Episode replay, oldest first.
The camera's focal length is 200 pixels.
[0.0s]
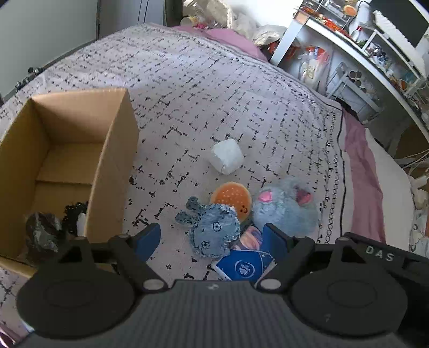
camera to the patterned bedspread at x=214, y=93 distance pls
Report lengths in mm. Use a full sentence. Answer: The patterned bedspread at x=214, y=93 appears at a camera distance of 366 millimeters.
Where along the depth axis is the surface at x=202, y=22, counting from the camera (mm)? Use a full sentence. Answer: The camera is separated from the surface at x=202, y=22 by 660 millimeters.
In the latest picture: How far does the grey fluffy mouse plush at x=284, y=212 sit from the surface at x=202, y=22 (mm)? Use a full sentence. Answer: The segment joining the surface at x=202, y=22 and the grey fluffy mouse plush at x=284, y=212 has a length of 849 millimeters.
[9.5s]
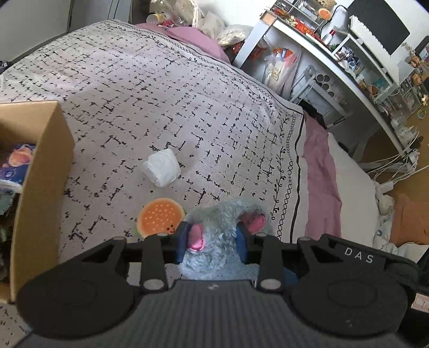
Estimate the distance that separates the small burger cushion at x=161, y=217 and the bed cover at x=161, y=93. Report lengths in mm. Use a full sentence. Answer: The Euclidean distance from the small burger cushion at x=161, y=217 to the bed cover at x=161, y=93 measures 253 millimeters.
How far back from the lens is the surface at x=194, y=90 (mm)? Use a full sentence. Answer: By my estimate, the surface at x=194, y=90 is 395 millimeters from the camera.
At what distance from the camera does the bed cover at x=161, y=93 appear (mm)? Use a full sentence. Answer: Measured from the camera, the bed cover at x=161, y=93 is 348 millimeters away.
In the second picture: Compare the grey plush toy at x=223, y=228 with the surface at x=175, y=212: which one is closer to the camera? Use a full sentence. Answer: Depth-wise, of the grey plush toy at x=223, y=228 and the surface at x=175, y=212, the nearer is the grey plush toy at x=223, y=228.
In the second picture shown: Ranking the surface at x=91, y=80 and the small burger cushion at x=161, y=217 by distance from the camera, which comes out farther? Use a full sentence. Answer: As for the surface at x=91, y=80 and the small burger cushion at x=161, y=217, the farther away is the surface at x=91, y=80.
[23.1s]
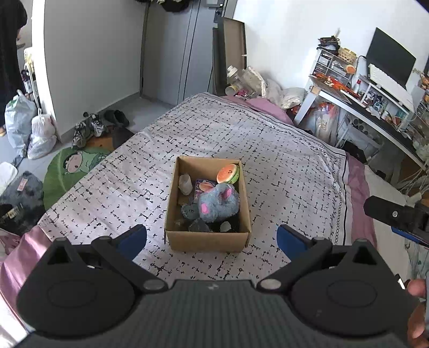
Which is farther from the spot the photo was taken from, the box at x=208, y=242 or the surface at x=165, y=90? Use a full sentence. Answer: Between the box at x=208, y=242 and the surface at x=165, y=90, the object deeper in the scene is the surface at x=165, y=90.
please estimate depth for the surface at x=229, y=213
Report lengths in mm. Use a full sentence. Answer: The camera is separated from the surface at x=229, y=213 by 400 millimeters.
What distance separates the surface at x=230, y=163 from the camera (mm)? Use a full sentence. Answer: From the viewpoint of this photo, the surface at x=230, y=163 is 458 millimeters away.
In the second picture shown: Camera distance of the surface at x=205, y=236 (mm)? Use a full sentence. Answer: The estimated depth of the surface at x=205, y=236 from the camera is 133 millimeters.
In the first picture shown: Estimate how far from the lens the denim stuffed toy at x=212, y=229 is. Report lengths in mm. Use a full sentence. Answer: The denim stuffed toy at x=212, y=229 is at a depth of 193 millimeters.
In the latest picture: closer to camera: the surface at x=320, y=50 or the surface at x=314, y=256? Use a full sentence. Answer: For the surface at x=320, y=50 versus the surface at x=314, y=256, closer to the camera is the surface at x=314, y=256.
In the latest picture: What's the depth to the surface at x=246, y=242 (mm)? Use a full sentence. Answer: The depth of the surface at x=246, y=242 is 362 millimeters.
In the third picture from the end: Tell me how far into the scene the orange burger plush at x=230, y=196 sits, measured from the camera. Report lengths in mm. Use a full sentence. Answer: In camera coordinates, the orange burger plush at x=230, y=196 has a depth of 223 millimeters.
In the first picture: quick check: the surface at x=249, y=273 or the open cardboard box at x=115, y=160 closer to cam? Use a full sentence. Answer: Of the surface at x=249, y=273 and the open cardboard box at x=115, y=160, the shallower in depth is the open cardboard box at x=115, y=160.
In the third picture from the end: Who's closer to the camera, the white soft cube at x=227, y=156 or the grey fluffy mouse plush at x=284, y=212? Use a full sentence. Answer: Comparing the white soft cube at x=227, y=156 with the grey fluffy mouse plush at x=284, y=212, the nearer to the camera is the grey fluffy mouse plush.
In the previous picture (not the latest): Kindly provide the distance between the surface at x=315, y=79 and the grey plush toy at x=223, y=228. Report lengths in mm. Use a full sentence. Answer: The surface at x=315, y=79 and the grey plush toy at x=223, y=228 sit about 911 millimeters from each other.
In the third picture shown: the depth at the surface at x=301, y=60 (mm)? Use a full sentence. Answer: The photo places the surface at x=301, y=60 at a depth of 983 millimeters.
